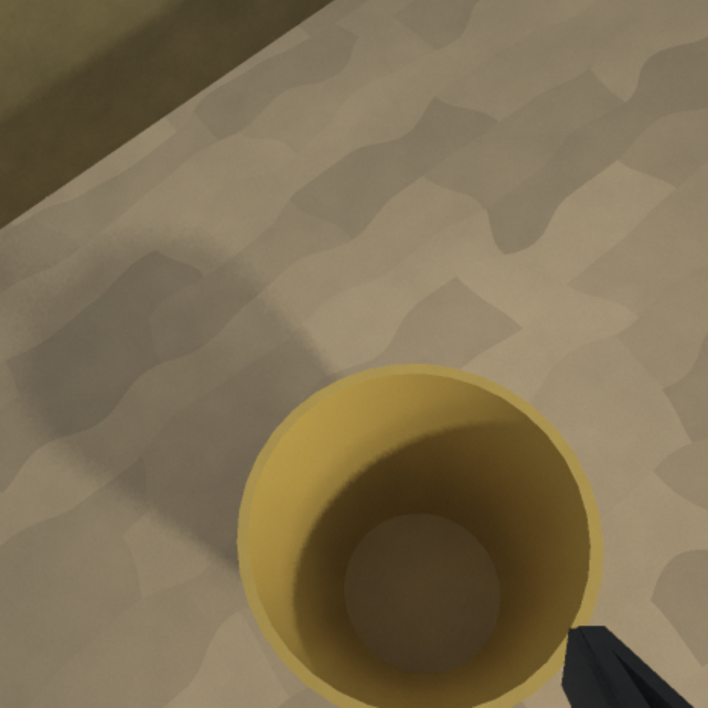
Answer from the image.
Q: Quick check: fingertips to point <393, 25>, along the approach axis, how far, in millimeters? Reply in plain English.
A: Along the tool axis, point <393, 25> sits beyond the tool tip by 362 millimeters.
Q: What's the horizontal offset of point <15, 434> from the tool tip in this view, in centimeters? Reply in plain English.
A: The lateral shift required before the jaws line up with point <15, 434> is 11.0 centimeters left.
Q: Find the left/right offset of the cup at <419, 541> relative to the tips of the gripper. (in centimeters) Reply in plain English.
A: For the fingers to line up with the cup at <419, 541>, the hand should shift 6.5 centimeters right.
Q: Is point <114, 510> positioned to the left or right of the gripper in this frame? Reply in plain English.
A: With the gripper as reference, point <114, 510> sits to the left.
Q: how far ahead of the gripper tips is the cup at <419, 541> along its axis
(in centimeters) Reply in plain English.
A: Looking down the gripper's axis, the fingertips are behind the cup at <419, 541> by 16.2 centimeters.
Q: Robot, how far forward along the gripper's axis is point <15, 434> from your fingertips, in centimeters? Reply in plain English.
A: Looking down the gripper's axis, the fingertips are behind point <15, 434> by 22.9 centimeters.
